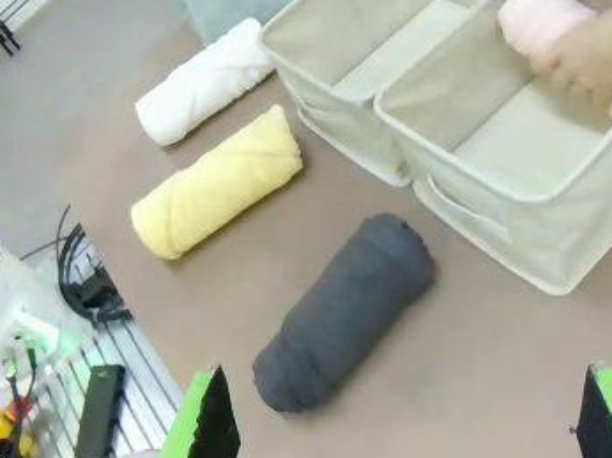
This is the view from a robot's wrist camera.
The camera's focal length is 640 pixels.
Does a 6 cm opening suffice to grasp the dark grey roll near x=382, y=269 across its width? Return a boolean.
False
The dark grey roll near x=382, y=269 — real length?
Maybe 20.9 cm.
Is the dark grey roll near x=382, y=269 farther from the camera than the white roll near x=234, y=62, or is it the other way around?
The white roll is further.
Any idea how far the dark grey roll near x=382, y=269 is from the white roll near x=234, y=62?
Around 43.5 cm.
